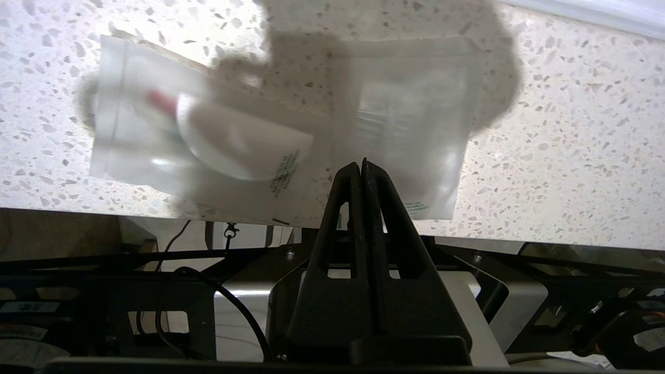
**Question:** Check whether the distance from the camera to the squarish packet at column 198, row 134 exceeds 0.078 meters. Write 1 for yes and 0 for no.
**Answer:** 1

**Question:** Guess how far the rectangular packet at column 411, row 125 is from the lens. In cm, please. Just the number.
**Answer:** 16.1

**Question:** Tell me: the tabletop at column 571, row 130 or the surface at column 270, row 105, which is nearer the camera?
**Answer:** surface at column 270, row 105

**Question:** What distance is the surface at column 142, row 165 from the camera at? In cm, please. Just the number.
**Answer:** 15.2

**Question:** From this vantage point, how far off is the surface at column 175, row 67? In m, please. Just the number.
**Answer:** 0.136

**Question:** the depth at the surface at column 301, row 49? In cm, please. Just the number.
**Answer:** 14.0

